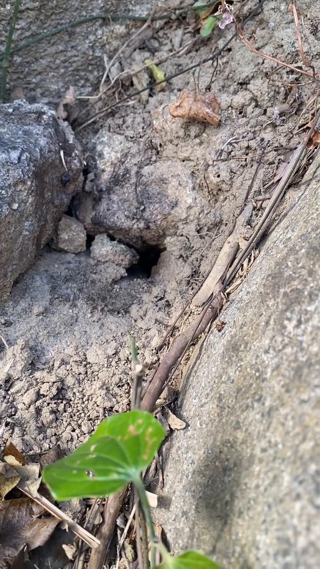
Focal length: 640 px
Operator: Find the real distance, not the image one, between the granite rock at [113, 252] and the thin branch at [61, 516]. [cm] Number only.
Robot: 27.7
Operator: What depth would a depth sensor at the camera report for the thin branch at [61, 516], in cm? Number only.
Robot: 53.3
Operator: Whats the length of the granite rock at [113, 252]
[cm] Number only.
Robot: 5.2
